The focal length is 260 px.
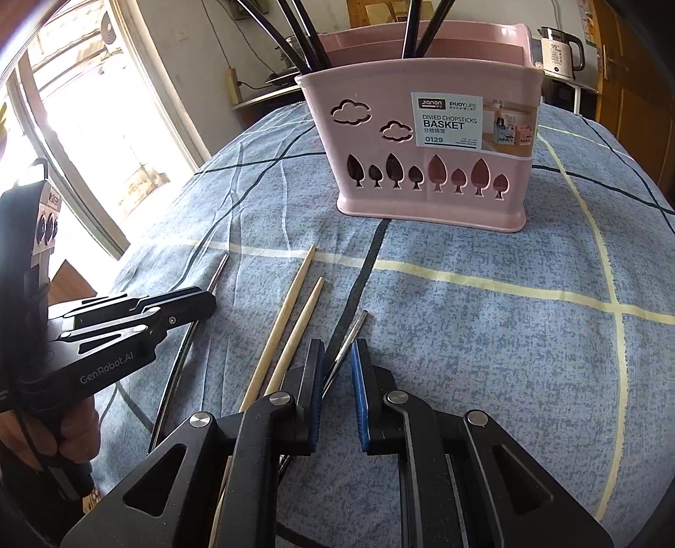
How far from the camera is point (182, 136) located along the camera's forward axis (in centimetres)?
101.1

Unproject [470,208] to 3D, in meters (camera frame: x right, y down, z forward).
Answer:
(0.088, -0.049, 0.149)

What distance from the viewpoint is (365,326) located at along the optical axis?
13.2cm

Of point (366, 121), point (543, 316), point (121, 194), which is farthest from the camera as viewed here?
point (121, 194)

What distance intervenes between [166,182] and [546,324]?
3.979 metres

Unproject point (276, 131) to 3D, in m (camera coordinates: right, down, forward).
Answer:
(-0.103, -0.263, 0.387)

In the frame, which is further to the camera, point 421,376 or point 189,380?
point 189,380

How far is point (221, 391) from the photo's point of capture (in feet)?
0.424

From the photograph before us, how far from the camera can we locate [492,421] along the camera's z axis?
6.1 centimetres

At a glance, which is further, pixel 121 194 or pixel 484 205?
pixel 121 194

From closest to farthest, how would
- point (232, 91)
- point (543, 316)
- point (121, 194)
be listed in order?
point (543, 316), point (232, 91), point (121, 194)

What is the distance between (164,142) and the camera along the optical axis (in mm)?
1066

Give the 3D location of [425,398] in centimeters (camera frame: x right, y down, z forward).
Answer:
(4.0, 5.1, 10.2)

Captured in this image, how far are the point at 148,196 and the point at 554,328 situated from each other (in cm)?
413.4

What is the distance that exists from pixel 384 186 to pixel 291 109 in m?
0.466

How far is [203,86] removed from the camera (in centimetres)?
91.2

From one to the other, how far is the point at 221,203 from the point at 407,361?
0.257m

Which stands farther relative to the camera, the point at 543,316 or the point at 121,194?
the point at 121,194

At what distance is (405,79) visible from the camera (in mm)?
98

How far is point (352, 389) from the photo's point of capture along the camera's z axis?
0.375ft

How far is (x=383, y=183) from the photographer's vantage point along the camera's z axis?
0.539 feet

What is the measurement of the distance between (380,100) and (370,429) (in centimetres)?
15.1

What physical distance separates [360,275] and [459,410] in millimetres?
93
